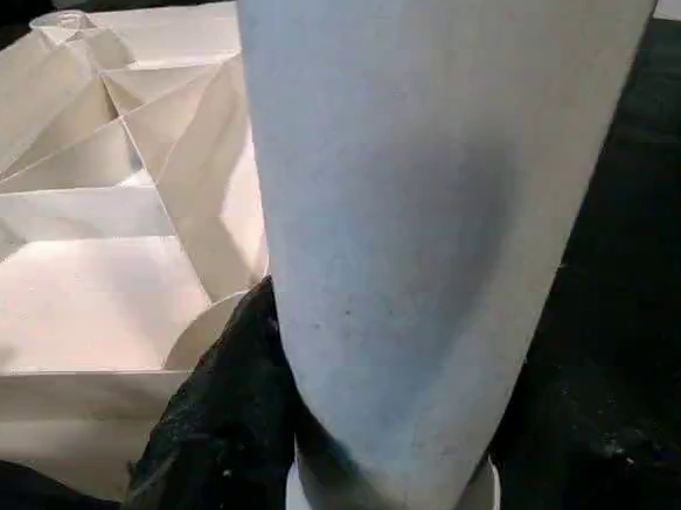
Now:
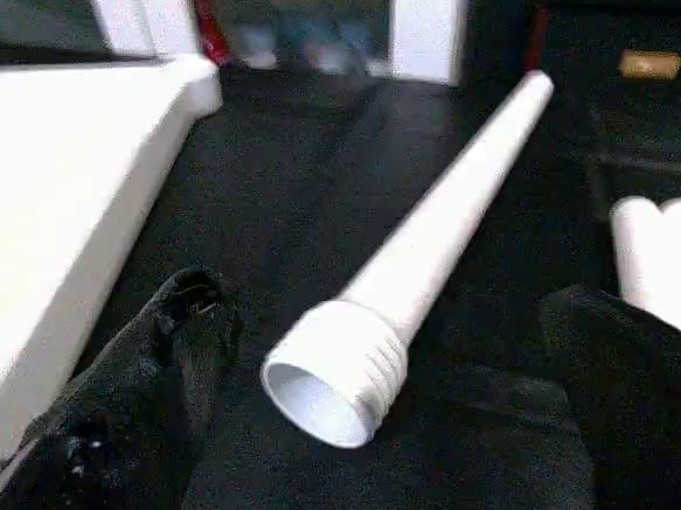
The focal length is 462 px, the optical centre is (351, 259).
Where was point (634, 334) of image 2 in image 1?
on the gripper
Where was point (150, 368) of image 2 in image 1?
on the gripper
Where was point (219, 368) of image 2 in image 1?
on the gripper
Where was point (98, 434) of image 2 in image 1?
on the gripper
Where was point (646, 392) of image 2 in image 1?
on the gripper
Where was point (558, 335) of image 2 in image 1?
on the gripper
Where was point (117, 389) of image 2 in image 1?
on the gripper
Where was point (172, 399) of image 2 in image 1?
on the gripper
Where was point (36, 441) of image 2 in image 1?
on the gripper
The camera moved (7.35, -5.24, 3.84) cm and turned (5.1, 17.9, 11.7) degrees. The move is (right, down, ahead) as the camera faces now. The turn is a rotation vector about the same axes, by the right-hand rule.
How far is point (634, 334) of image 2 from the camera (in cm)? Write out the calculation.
Same point in image 1: it moves with the camera, so can't triangulate
Depth ≈ 7.8 cm
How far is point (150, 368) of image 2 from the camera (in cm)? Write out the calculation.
Same point in image 1: it moves with the camera, so can't triangulate
Depth ≈ 6.7 cm
